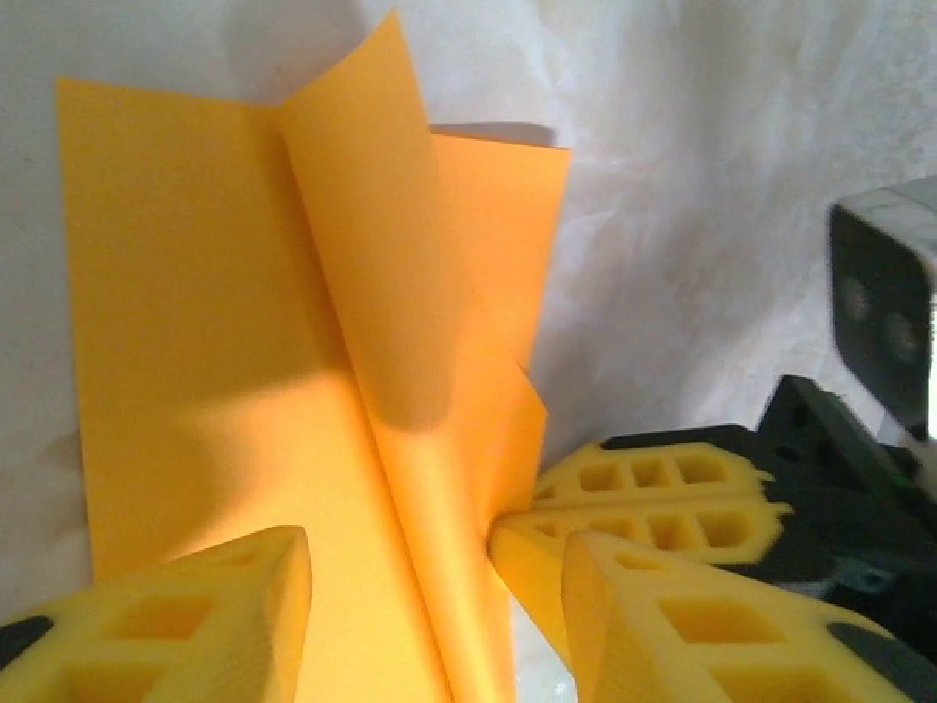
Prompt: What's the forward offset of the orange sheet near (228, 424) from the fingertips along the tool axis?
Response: 1.0 cm

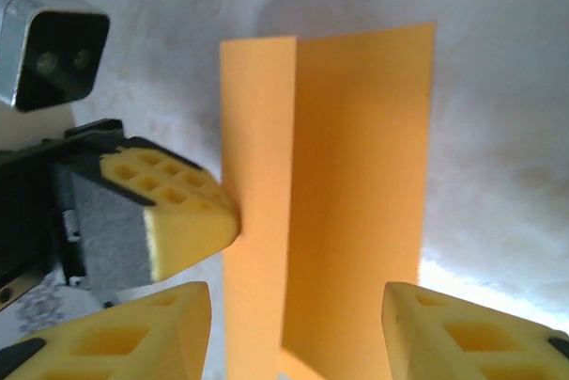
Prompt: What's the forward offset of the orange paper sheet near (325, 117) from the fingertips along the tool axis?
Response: 9.6 cm

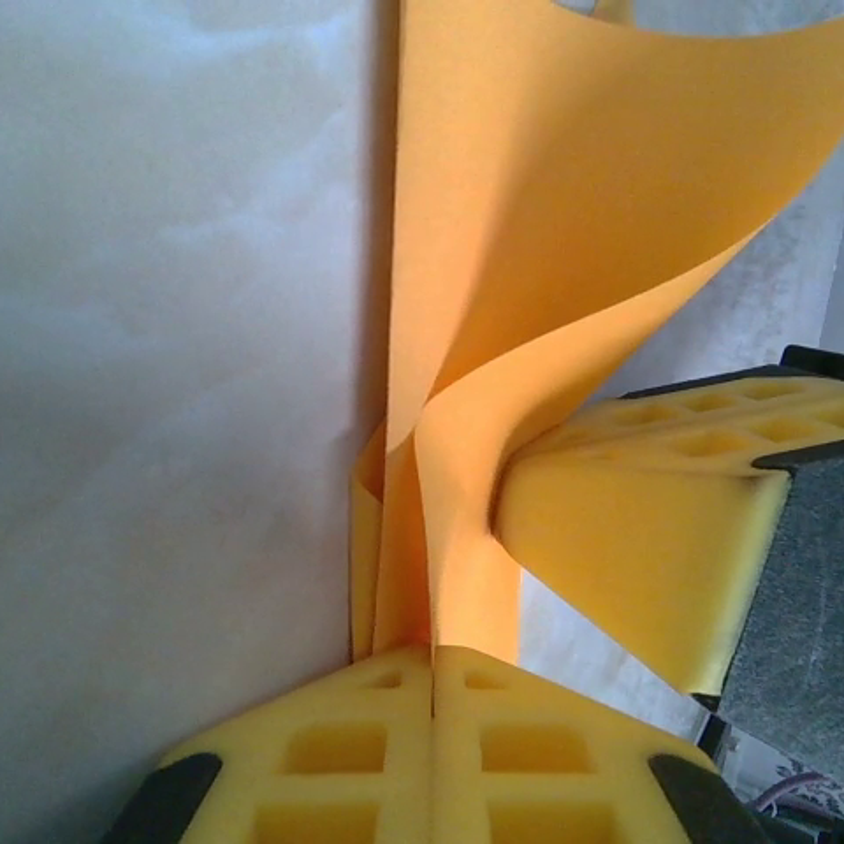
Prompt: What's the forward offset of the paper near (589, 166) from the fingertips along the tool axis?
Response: 3.3 cm

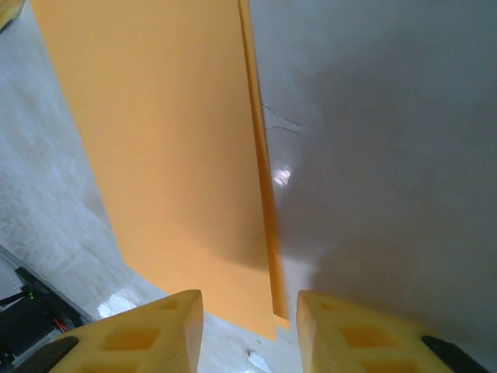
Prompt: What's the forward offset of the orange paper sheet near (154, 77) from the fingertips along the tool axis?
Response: 2.9 cm

